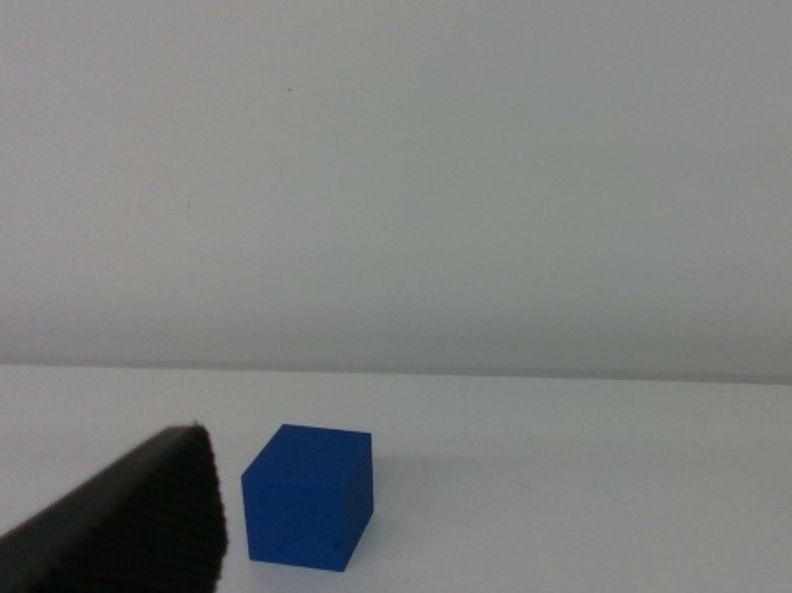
how much further forward from the fingertips to the blue cube
A. 0.243 m
B. 0.127 m
C. 0.066 m
Answer:
A
Lateral shift needed to align the end effector with the blue cube?
A. right by 0.101 m
B. left by 0.101 m
Answer:
B
